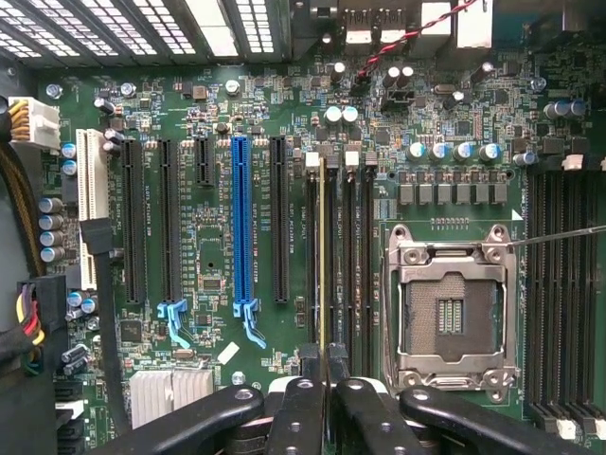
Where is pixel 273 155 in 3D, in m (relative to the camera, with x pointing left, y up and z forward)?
(0.015, 0.041, 0.200)

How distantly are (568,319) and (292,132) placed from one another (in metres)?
0.188

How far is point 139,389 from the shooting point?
20.5 cm

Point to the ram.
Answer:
(323, 245)

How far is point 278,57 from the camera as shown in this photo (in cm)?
20.0

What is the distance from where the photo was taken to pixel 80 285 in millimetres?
209

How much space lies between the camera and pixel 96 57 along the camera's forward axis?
196mm

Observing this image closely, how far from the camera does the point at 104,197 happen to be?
20.5 centimetres

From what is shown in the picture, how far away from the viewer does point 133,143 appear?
20.0 centimetres

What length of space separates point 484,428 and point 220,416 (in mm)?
62

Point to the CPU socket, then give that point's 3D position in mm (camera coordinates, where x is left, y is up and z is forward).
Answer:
(454, 313), at (-86, -46, 210)

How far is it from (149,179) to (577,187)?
240mm

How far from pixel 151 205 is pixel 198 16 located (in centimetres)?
10.1

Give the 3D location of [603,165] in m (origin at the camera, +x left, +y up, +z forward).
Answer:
(-0.157, 0.035, 0.192)

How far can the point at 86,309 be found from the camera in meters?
0.205

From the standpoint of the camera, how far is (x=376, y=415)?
8.9 cm
